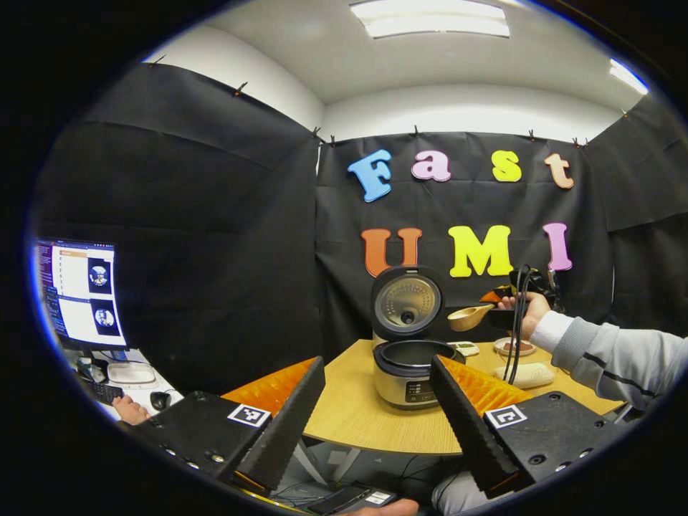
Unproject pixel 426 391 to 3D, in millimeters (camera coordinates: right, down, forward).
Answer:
(161, 330, 390)

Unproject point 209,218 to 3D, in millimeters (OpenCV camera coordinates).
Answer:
(-524, -169, 754)

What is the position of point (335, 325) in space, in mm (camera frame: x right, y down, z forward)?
(-59, 418, 1202)

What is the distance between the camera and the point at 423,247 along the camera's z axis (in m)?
1.096

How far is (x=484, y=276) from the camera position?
974 mm

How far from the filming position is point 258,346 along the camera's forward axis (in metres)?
0.913

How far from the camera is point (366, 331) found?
1.145m

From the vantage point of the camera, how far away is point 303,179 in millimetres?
1186

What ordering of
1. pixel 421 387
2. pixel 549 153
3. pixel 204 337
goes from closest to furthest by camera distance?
pixel 421 387
pixel 204 337
pixel 549 153

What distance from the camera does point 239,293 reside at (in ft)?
2.860

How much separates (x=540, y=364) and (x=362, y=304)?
88.2 cm

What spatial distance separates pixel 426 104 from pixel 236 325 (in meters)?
2.336

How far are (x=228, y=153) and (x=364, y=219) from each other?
2.620ft

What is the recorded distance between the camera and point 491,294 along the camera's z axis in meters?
0.373

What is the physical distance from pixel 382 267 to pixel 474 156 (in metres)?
0.899

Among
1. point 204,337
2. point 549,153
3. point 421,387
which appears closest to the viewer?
point 421,387

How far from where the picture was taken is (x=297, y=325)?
43.46 inches

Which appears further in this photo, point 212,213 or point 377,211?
point 377,211

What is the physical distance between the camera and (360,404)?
0.466 m

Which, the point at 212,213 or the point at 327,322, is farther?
the point at 327,322

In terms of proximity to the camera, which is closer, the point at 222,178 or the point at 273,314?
the point at 222,178

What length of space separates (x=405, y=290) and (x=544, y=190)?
1.091 m

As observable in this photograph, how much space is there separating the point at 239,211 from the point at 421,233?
2.867ft
